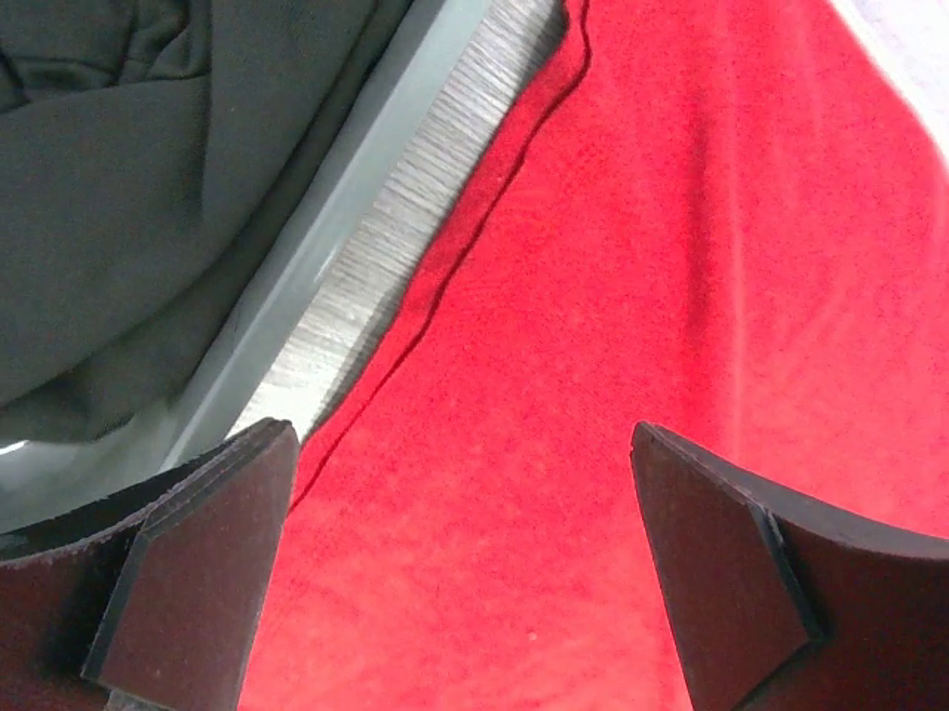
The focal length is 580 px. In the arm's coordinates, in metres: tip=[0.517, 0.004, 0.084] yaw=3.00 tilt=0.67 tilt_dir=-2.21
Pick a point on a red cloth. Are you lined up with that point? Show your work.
Red cloth: at (690, 243)
Going straight down, the gripper lands at: (402, 363)
Gap right in the image: about 0.116 m
Gap up in the image: about 0.038 m
Image right, in the arm's axes = (cos(yaw), sin(yaw)) = (cos(3.00), sin(3.00)) = (-0.990, 0.141)
Image up, in the arm's axes = (-sin(yaw), cos(yaw)) = (-0.141, -0.990)
Move = gap right * image right + gap up * image up = 0.116 * (-0.990, 0.141) + 0.038 * (-0.141, -0.990) = (-0.120, -0.021) m
New position = tip + move = (0.517, 0.004) + (-0.120, -0.021) = (0.397, -0.017) m
Distance to move = sqrt((-0.120)^2 + (-0.021)^2) = 0.122 m
Lined up (within 0.02 m)? 0.122 >= 0.02, so no
